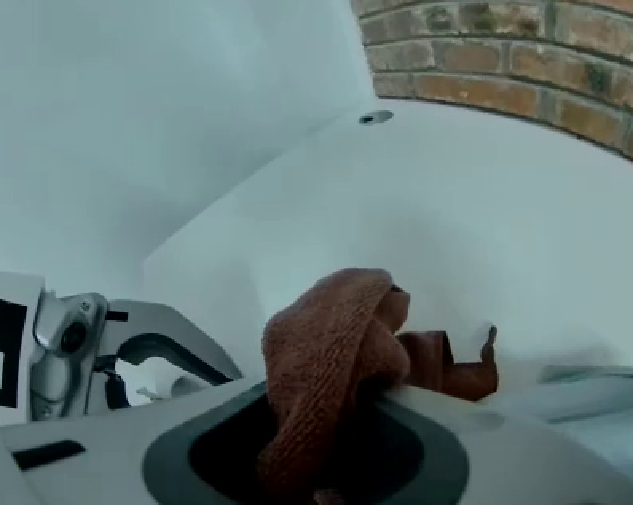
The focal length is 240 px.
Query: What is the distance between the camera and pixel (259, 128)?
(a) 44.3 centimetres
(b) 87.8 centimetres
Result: a
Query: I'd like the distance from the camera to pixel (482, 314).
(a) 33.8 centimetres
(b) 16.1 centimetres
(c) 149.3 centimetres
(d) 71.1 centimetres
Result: b
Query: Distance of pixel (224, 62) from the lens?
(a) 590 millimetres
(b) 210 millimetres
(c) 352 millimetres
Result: c
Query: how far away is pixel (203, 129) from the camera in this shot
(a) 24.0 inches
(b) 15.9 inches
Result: b
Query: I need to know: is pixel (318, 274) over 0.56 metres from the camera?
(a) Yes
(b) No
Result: b
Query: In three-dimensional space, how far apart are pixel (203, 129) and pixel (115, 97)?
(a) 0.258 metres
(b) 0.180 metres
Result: b
